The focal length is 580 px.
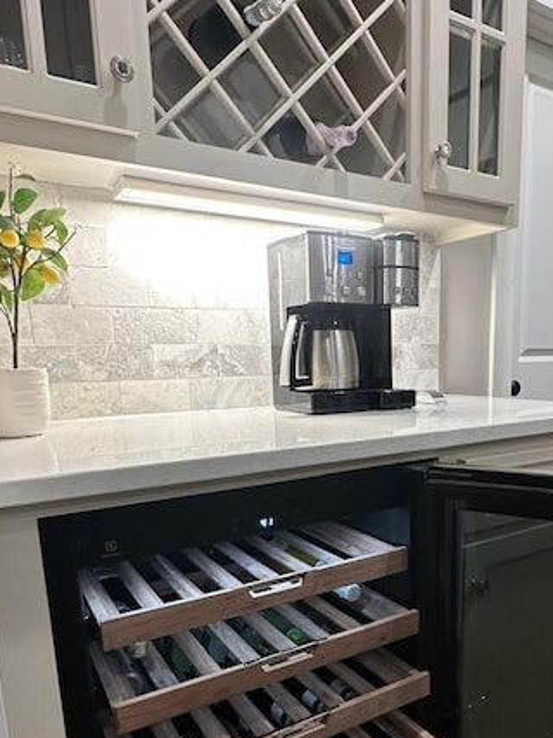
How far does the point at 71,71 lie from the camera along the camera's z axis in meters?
1.08

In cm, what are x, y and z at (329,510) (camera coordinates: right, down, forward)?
(9, 24, 93)

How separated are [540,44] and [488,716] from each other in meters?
2.03

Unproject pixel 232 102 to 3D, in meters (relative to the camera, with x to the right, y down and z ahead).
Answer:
(-0.06, -0.47, 1.21)

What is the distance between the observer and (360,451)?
0.92m

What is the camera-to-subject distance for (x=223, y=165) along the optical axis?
3.81ft

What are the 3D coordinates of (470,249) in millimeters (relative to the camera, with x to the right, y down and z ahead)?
(610, -347, 1813)

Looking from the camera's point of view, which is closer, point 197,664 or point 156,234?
point 197,664

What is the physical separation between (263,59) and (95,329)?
629mm

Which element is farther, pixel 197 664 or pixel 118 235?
pixel 118 235

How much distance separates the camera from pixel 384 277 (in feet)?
4.34

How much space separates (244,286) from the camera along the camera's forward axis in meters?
1.54

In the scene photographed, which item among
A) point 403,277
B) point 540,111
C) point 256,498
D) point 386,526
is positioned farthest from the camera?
point 540,111

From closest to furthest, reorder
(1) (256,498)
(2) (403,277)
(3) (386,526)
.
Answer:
(1) (256,498) < (3) (386,526) < (2) (403,277)

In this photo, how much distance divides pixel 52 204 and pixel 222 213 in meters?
0.35

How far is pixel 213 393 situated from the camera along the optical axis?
1489 millimetres

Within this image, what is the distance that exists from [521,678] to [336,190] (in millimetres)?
1085

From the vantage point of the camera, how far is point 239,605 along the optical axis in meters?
0.81

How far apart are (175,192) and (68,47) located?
29cm

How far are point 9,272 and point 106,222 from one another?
29 cm

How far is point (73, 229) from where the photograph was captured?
4.51 feet

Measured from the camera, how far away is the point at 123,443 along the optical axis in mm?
994

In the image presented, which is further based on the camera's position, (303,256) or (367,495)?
(303,256)
